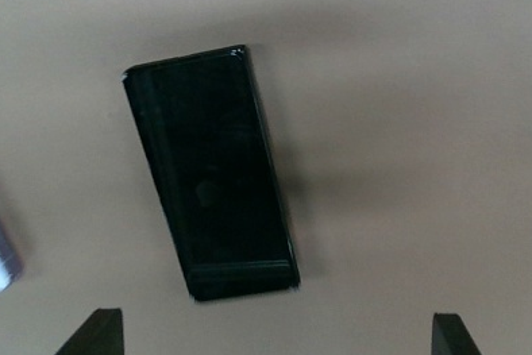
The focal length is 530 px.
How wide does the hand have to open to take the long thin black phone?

approx. 2.8 in

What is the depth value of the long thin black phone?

approx. 11.6 in

